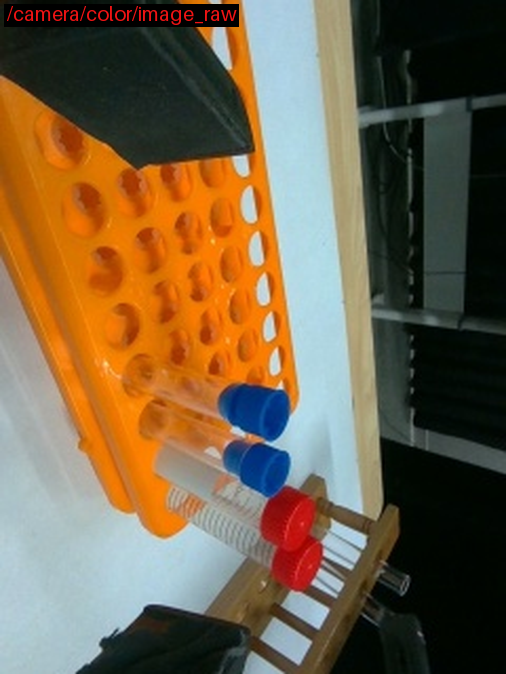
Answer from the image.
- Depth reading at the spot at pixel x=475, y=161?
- 1751 millimetres
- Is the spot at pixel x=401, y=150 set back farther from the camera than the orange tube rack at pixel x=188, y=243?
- yes
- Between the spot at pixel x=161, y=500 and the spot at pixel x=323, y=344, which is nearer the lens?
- the spot at pixel x=161, y=500
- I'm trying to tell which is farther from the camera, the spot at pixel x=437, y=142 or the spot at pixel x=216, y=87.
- the spot at pixel x=437, y=142
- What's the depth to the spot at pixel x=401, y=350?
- 2391 millimetres
